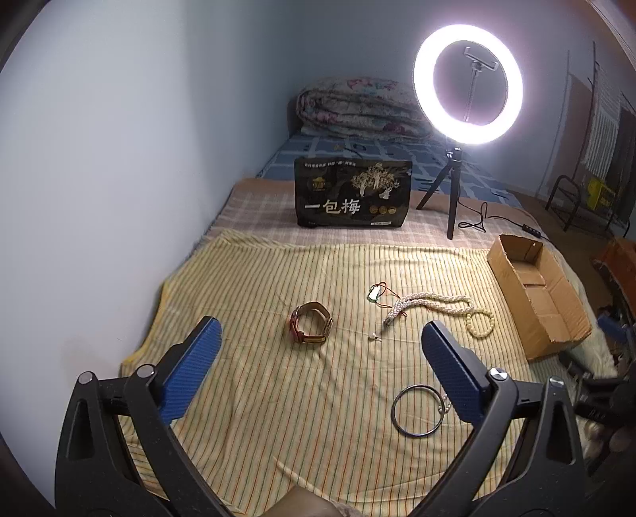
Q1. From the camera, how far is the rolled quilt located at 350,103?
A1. 102.8 cm, roughly.

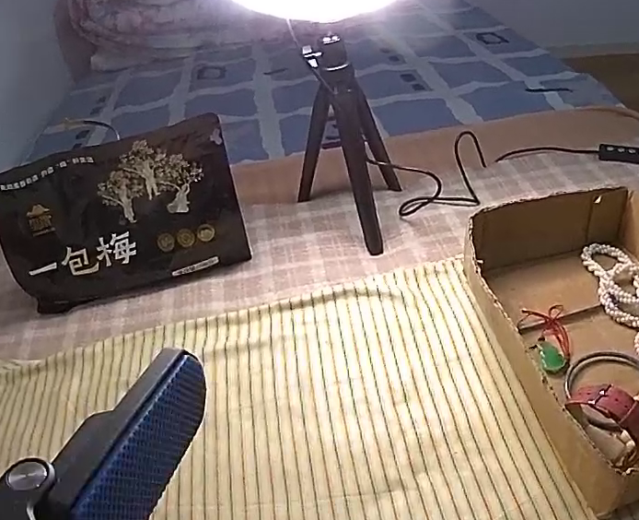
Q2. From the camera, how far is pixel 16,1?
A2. 88.5 cm, roughly.

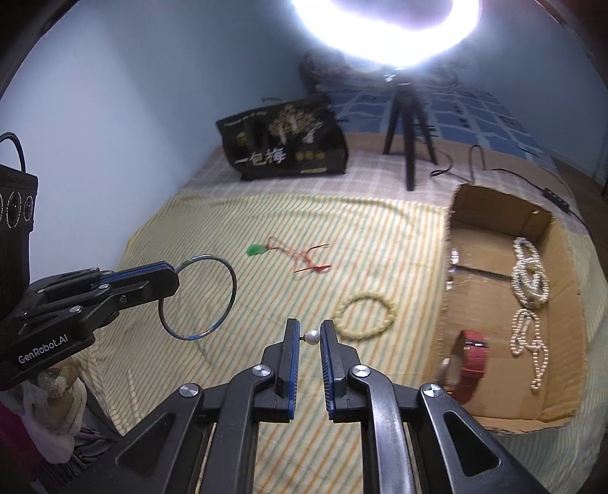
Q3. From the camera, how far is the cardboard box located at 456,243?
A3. 25.1 cm, roughly.

